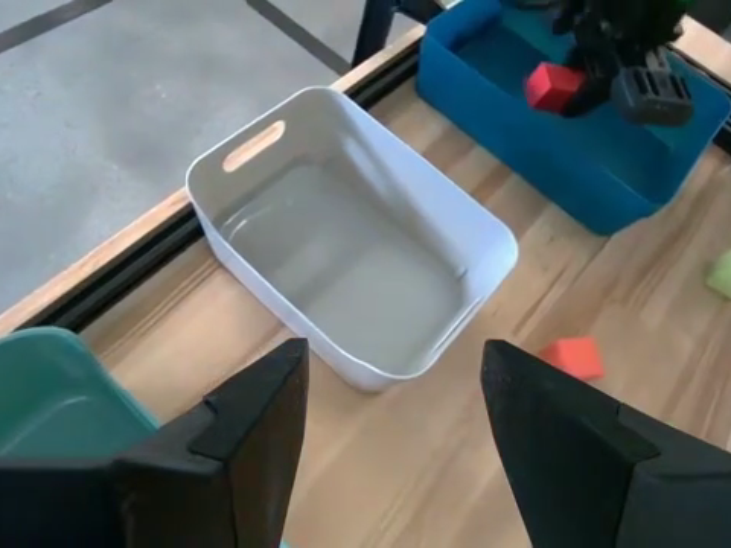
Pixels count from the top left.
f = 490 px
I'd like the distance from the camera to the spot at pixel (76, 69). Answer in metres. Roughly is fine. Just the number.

1.47

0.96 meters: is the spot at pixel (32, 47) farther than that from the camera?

yes

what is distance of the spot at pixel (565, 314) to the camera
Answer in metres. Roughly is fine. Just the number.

0.40

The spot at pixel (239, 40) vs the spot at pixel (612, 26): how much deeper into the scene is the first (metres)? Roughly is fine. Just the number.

1.29

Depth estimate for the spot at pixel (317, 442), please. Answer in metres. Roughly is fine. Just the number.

0.33

